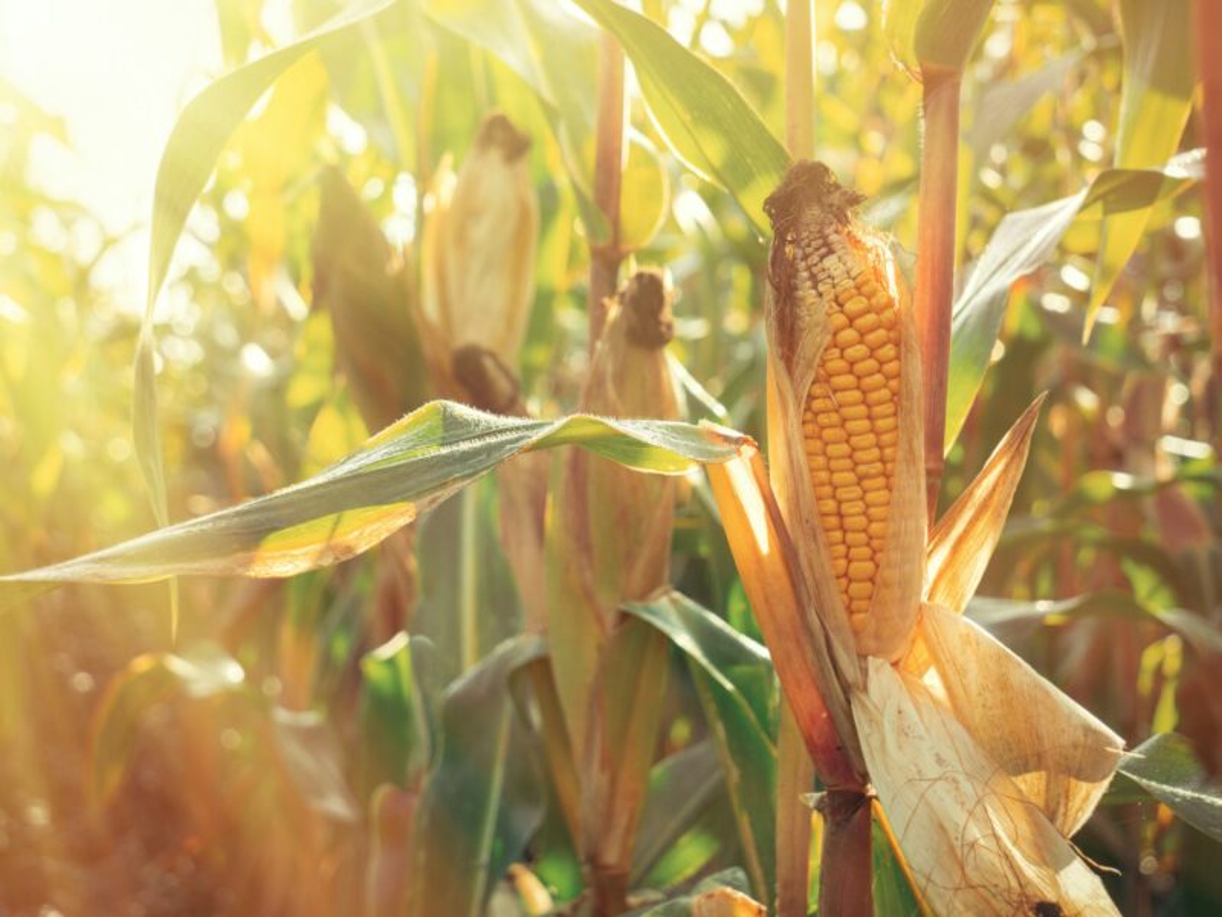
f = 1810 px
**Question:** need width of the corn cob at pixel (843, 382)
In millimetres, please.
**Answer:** 42 millimetres

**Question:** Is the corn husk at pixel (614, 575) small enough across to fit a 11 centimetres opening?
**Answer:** yes

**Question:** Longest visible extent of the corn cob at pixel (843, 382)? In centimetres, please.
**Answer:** 18.2 centimetres

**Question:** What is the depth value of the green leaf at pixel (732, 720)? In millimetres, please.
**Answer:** 812 millimetres

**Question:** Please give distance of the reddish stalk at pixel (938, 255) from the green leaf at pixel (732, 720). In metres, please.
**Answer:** 0.239 metres

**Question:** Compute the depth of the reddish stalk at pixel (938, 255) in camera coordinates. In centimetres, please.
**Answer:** 69.4 centimetres

